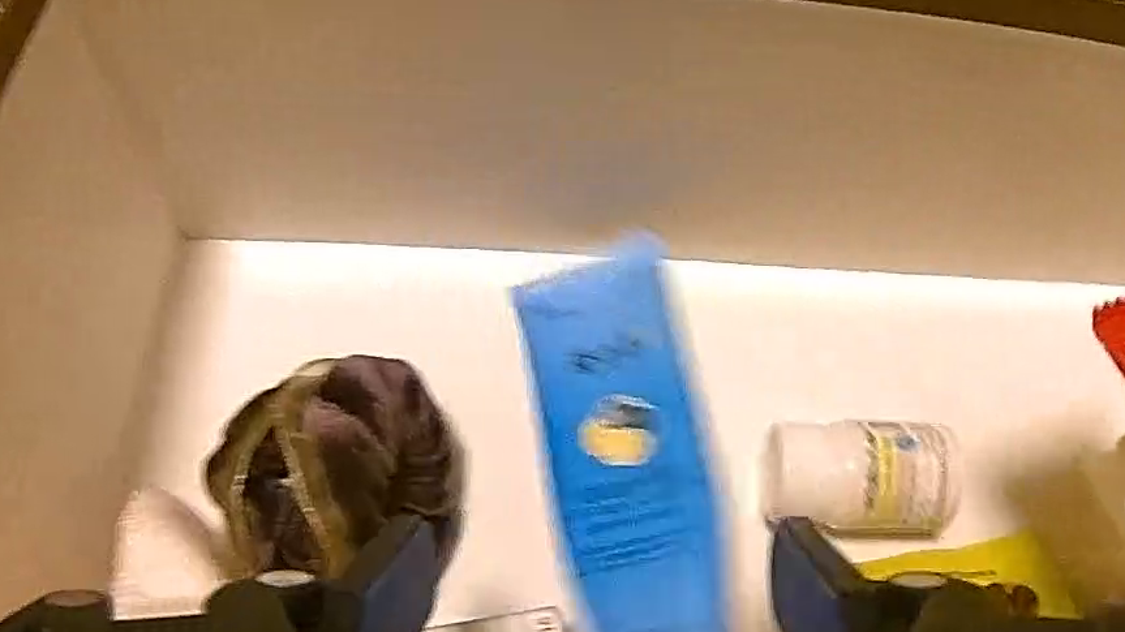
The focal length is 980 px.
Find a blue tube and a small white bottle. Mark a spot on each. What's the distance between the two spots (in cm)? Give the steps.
Blue tube: pixel (623, 472), depth ≈ 24.0 cm
Small white bottle: pixel (871, 472), depth ≈ 22.5 cm
Gap in the image plane ≈ 5.9 cm
Depth gap = 24.0 − 22.5 = 1.5 cm
Total distance = √(gap in the image plane² + depth gap²) = √(5.9² + 1.5²) = 6.1 cm
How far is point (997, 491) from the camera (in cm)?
25.0
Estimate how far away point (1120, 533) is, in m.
0.236
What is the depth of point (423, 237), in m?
0.268
